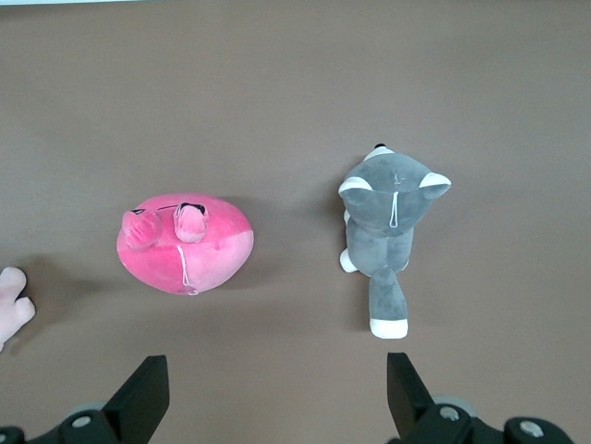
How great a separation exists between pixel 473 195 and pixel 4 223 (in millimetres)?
788

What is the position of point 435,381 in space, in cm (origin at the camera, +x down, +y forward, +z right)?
(27.3, 62.6, 23.9)

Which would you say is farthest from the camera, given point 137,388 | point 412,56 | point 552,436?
point 412,56

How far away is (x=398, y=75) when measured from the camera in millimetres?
613

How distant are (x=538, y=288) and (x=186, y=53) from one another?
27.97 inches

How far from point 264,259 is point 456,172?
35.3 cm

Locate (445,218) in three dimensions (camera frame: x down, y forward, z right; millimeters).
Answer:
(-6, 617, 251)

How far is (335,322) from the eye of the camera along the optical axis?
626 millimetres

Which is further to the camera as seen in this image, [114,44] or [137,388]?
[114,44]

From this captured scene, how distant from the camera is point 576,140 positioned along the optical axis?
0.610m

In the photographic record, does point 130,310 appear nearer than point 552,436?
No

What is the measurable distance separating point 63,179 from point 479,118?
0.703 m

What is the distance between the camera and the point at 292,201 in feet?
2.040

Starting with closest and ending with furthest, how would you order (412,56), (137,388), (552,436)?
(552,436) → (137,388) → (412,56)

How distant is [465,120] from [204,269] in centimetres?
47.9

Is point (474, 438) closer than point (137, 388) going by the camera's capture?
Yes

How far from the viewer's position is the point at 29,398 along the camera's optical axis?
2.090 feet

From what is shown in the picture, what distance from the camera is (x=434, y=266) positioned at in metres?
0.620

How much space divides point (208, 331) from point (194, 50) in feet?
1.541

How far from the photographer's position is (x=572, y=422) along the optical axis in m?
0.623

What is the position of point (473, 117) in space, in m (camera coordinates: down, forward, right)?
(-0.173, 0.612, 0.296)

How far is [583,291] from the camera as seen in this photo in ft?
2.023

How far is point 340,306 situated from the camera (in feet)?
2.051
